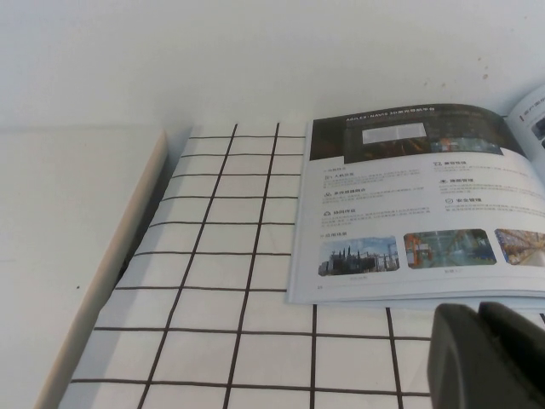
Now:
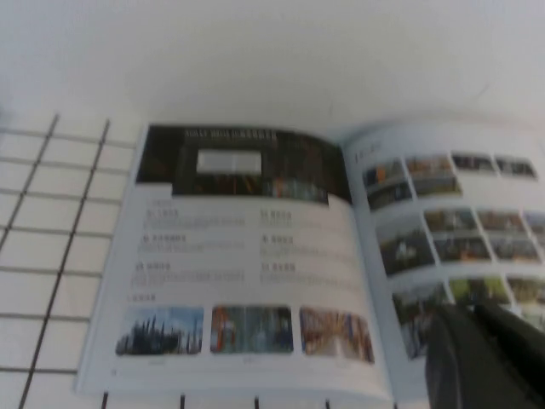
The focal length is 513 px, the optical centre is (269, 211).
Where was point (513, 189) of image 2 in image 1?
out of view
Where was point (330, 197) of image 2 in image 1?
[503, 148]
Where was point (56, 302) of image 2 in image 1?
[260, 242]
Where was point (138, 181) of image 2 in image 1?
[312, 158]
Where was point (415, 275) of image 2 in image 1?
out of view
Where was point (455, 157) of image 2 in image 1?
out of view
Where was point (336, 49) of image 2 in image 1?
[488, 12]
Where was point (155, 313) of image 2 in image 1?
[349, 244]
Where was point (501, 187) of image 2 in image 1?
out of view
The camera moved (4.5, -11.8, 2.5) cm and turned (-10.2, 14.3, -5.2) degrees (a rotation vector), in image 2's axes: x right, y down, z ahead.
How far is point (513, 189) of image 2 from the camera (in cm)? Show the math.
In image 1: out of view, so can't triangulate
Estimated depth ≈ 46.0 cm
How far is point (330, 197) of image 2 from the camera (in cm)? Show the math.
In image 1: (503, 148)
Lens distortion: small
Corrected for the turn = (503, 148) rotated by (10.2, -14.3, 5.2) degrees = (375, 76)
Parallax in y = 76 - 197 = -121 px
Pixels from centre = 76 - 211 = -135 px
Depth = (focal length × move down - pixels from centre × move ahead) / parallax = (513 × (-11.8) - (-135) × 2.5) / (-121) = (-6053.4 - (-337.5)) / (-121) = -5715.9 / (-121) = 47.2 cm
